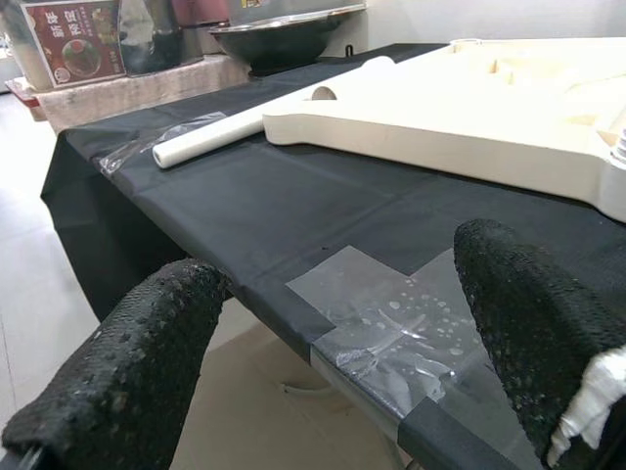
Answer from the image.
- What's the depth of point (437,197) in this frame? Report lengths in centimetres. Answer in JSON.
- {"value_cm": 31.0}
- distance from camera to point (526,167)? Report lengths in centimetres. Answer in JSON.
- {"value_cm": 29.5}
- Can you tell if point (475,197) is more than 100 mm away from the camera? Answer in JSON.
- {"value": true}
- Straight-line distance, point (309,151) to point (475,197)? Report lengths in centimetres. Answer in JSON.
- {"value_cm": 19.0}
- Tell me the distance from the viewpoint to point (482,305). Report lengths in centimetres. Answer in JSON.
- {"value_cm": 8.9}
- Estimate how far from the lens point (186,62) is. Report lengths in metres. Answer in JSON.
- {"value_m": 1.173}
